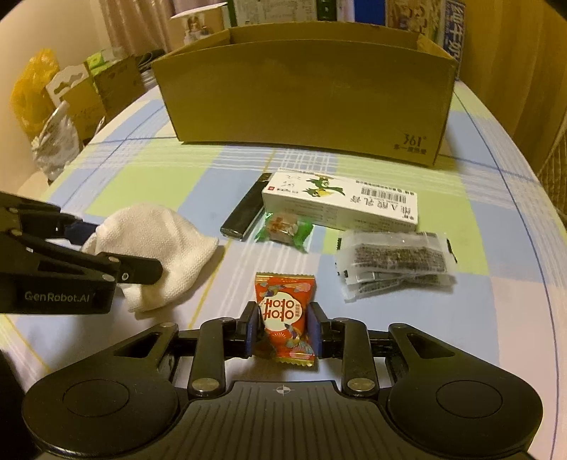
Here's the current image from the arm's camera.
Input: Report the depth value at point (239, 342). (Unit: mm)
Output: 93
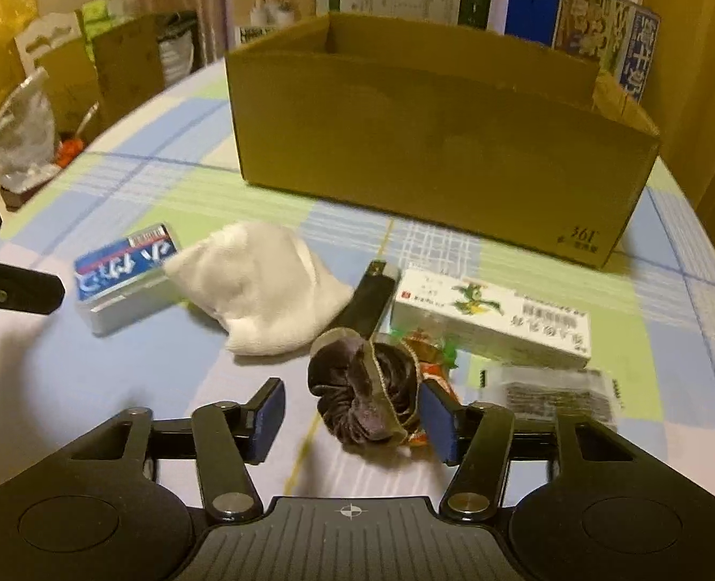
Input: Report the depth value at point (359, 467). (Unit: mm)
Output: 191
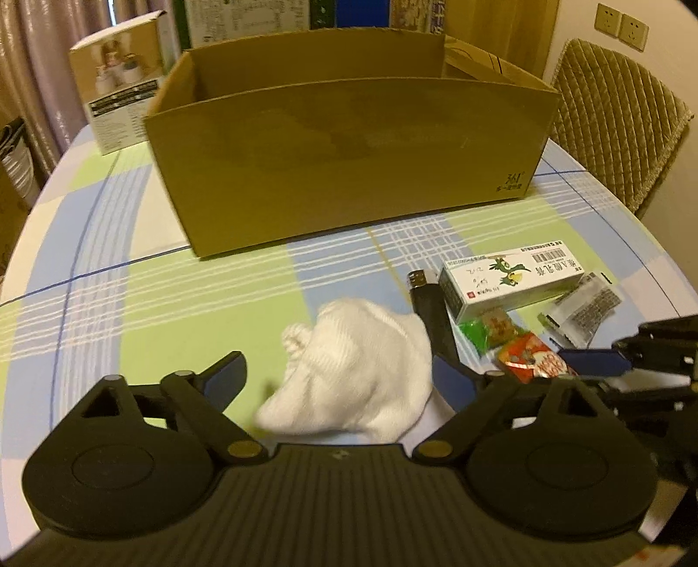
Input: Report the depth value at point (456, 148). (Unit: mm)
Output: 236
